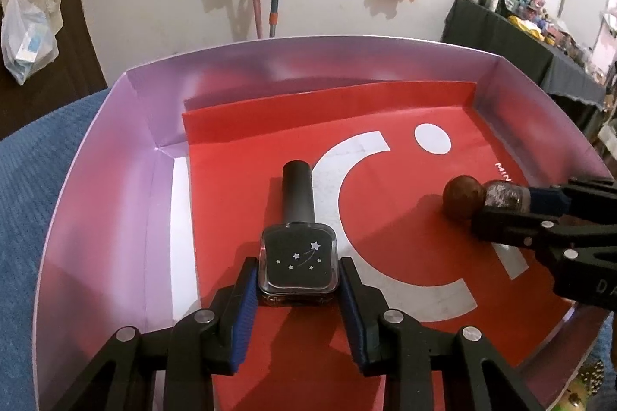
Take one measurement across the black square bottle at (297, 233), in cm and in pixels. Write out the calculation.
Actual size: about 3.2 cm
Edge pixels: (262, 233), (334, 233)
Size in the image = 334 - 262 = 72 px
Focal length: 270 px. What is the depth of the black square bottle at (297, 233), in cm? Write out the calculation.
Depth = focal length * actual size / size in the image = 270 * 3.2 / 72 = 12.0 cm
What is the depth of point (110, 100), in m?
0.107
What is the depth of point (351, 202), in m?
0.153
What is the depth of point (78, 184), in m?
0.079
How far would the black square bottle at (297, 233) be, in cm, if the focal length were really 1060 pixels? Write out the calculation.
Depth = focal length * actual size / size in the image = 1060 * 3.2 / 72 = 47.1 cm
